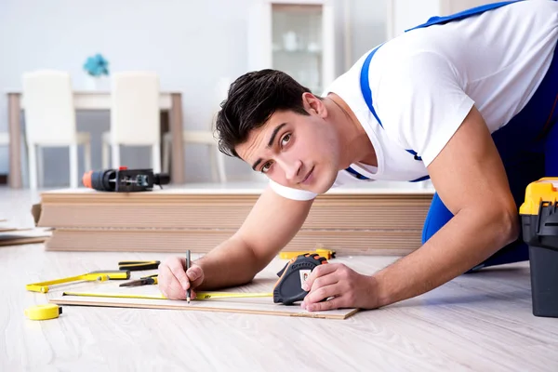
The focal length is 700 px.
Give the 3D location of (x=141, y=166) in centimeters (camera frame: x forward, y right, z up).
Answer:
(927, -182, 27)

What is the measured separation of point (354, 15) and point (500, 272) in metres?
7.77

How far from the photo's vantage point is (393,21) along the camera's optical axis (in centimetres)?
605

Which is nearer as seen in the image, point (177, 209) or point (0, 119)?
point (177, 209)

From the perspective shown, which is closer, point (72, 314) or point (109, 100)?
point (72, 314)

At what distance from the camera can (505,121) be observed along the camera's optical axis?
172 cm

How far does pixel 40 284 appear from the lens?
6.39ft

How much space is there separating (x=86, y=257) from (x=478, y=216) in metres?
1.72

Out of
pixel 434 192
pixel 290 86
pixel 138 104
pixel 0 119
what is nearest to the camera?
pixel 290 86

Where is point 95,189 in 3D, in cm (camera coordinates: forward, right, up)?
(296, -78, -1)

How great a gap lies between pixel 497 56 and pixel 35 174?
6860mm

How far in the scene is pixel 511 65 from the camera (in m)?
1.63

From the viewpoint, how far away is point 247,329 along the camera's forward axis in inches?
55.9

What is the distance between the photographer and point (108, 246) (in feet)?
9.30

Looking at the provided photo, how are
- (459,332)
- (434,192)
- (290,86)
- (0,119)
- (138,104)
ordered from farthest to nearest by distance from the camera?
(0,119) > (138,104) > (434,192) > (290,86) > (459,332)

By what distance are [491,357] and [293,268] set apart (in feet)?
1.71

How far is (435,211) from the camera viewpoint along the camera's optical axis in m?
2.16

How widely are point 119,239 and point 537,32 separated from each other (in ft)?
5.95

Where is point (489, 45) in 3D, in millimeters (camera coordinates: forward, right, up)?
(1627, 491, 328)

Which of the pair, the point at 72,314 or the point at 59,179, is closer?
the point at 72,314

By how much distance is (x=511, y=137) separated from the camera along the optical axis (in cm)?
182

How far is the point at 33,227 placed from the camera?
140 inches

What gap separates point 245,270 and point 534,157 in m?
0.87
